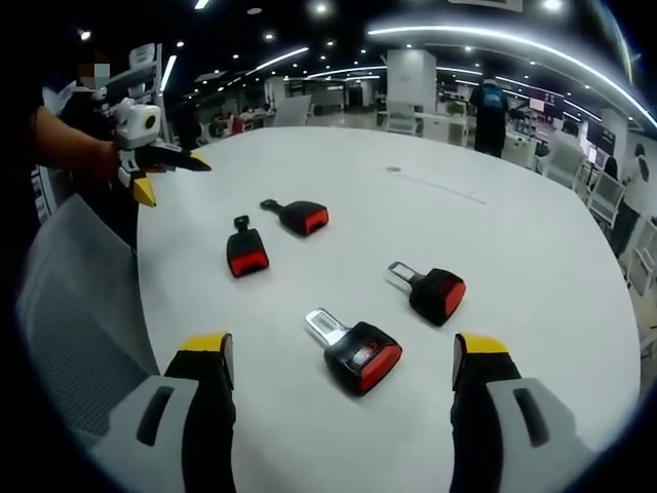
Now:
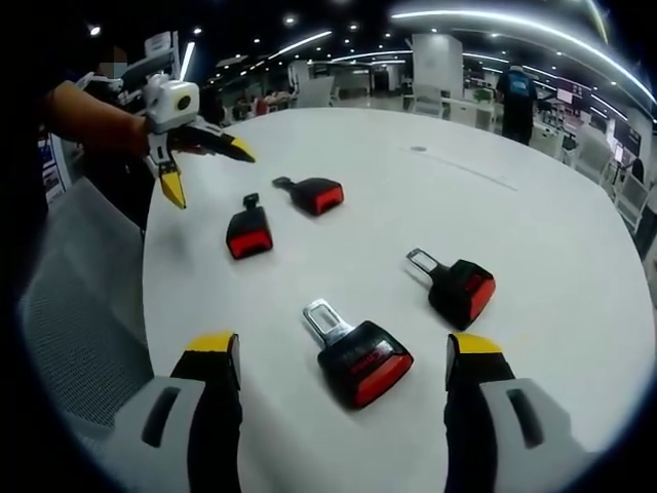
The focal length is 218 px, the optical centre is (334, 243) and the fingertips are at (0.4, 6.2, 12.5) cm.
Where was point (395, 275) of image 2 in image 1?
[379, 284]
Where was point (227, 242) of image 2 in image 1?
[228, 263]
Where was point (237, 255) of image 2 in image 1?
[237, 273]
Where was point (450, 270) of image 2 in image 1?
[425, 277]
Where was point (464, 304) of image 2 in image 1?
[439, 304]
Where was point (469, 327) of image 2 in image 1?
[445, 323]
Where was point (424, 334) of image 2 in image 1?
[408, 330]
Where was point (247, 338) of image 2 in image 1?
[256, 345]
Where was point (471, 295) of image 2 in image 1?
[445, 296]
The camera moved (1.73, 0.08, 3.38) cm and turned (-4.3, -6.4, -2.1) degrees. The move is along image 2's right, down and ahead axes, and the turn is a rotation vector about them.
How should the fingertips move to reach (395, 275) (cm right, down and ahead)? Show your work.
Match in image 1: (379, 284)
Lens distortion: small
Without the rotation = (379, 284) rotated by (4.3, 6.4, 2.1) degrees = (403, 270)
Parallax in x = 403 - 395 = 8 px, too small to triangulate
Depth ≈ 19.9 cm
Right of the camera ≈ 5.8 cm
Down from the camera ≈ 3.1 cm
Offset = (right, down, depth) - fingertips = (5.8, 3.1, 19.9) - (0.4, 6.2, 12.5) = (5.4, -3.1, 7.4) cm
Between the fingers? no
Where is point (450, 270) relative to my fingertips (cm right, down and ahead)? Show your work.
Match in image 1: (425, 277)
Lens distortion: too large to triangulate
Depth ≈ 16.6 cm
Right of the camera ≈ 9.8 cm
Down from the camera ≈ 2.4 cm
Offset = (right, down, depth) - fingertips = (9.8, 2.4, 16.6) - (0.4, 6.2, 12.5) = (9.4, -3.8, 4.1) cm
Between the fingers? no
